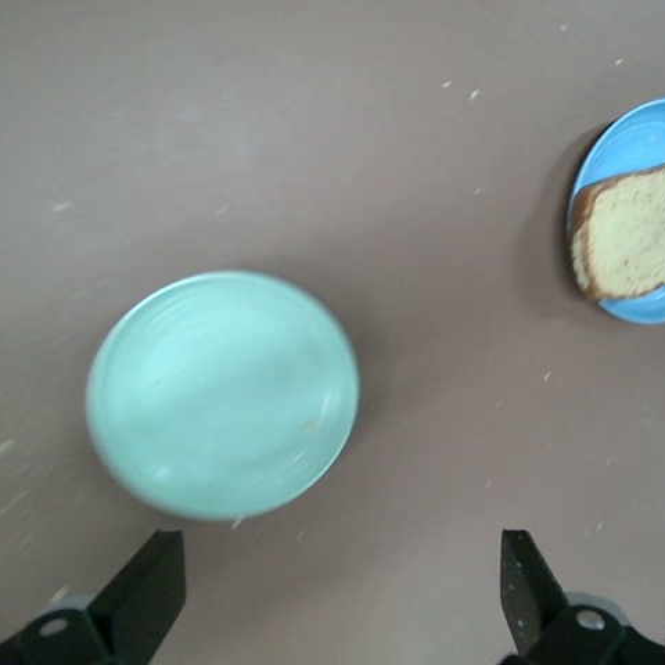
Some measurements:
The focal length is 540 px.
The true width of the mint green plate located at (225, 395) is 0.20 metres.
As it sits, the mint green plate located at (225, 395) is 0.02 metres tall.
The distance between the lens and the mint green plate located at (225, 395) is 0.43 metres.
